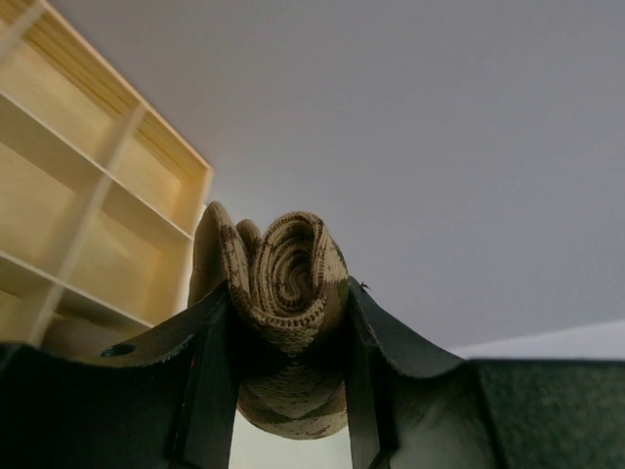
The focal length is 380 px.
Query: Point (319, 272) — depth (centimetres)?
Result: 11.3 cm from the camera.
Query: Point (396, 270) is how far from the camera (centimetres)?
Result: Close to 66.2 cm.
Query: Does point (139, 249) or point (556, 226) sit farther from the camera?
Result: Point (556, 226).
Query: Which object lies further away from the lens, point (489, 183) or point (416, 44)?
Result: That would be point (489, 183).
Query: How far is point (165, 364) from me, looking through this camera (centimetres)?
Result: Point (165, 364) sits about 6.3 cm away.
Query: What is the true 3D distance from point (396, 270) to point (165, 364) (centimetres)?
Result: Looks like 62.4 cm.
